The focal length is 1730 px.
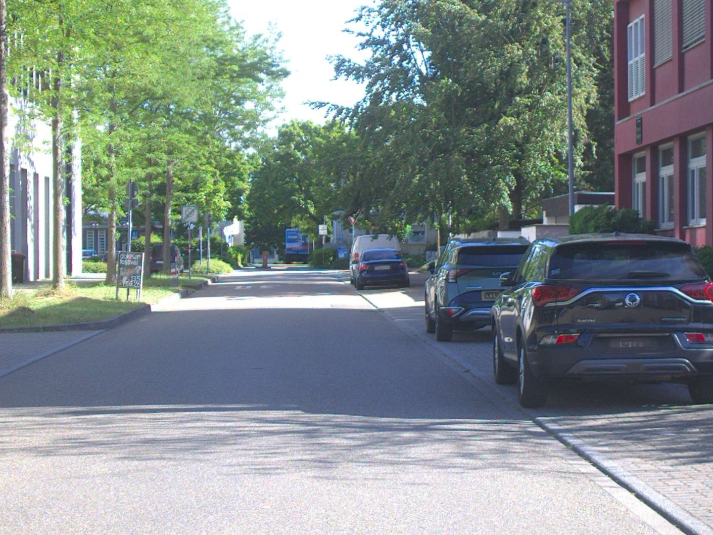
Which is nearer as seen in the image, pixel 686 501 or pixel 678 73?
pixel 686 501

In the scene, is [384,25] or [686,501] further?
[384,25]

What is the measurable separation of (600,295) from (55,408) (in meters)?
5.16

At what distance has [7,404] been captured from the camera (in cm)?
1687

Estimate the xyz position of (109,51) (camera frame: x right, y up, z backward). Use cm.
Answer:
(-504, 438, -3532)

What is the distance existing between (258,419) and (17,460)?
3.06m

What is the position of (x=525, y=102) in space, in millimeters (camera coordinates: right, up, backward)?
(5792, 5598, -59373)

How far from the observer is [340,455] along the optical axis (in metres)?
12.8

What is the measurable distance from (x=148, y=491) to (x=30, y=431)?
392 cm

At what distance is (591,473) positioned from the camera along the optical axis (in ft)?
39.4

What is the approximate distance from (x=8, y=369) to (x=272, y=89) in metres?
55.4

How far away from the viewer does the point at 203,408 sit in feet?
52.7

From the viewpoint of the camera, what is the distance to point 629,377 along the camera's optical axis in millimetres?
15550

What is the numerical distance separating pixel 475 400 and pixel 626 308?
92.3 inches

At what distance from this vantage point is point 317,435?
1389 centimetres

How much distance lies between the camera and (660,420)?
1502cm

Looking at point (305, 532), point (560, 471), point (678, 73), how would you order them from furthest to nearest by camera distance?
point (678, 73) → point (560, 471) → point (305, 532)

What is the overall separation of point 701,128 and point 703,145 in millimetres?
1564

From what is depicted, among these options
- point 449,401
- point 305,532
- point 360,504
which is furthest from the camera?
point 449,401

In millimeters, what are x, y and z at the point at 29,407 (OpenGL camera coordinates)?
(-3102, -1323, -16364)

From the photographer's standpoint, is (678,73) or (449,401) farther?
(678,73)

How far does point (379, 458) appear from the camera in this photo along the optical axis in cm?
1252

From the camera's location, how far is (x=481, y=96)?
59899 millimetres
